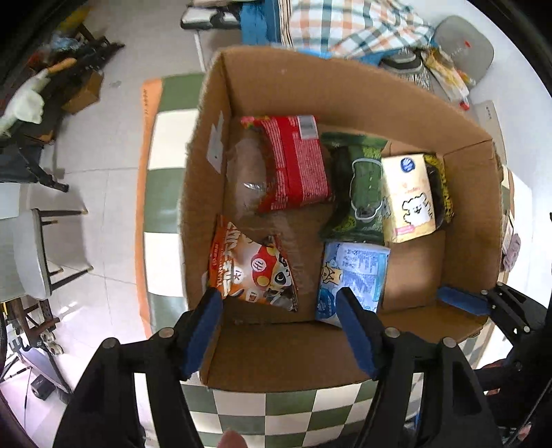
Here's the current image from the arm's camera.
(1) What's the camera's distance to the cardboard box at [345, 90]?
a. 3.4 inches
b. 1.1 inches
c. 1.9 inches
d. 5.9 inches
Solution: d.
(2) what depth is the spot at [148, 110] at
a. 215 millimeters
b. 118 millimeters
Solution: a.
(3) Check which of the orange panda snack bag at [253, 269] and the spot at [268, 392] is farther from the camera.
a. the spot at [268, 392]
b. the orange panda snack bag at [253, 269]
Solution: b.
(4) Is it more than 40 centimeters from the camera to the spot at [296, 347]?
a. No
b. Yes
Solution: a.
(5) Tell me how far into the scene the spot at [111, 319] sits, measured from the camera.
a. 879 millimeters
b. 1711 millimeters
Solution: a.
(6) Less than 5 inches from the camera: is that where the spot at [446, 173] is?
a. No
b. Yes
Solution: a.
